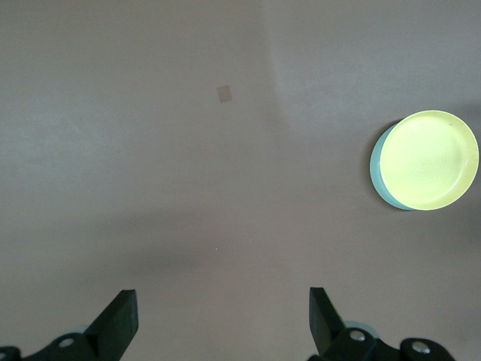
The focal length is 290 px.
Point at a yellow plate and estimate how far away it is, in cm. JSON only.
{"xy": [430, 153], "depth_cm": 55.6}
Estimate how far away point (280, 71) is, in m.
0.55
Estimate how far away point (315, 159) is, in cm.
57.0
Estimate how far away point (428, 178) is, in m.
0.56
